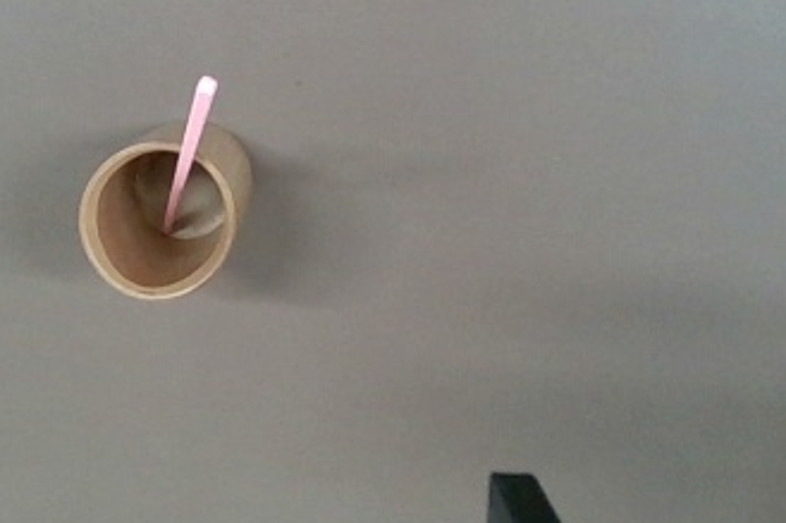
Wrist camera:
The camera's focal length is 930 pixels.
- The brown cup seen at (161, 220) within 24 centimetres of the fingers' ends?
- Nope.
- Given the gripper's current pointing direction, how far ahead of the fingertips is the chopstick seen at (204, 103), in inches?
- 9.4 inches in the pointing direction.
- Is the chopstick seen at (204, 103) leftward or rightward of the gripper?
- From what I can see, left.
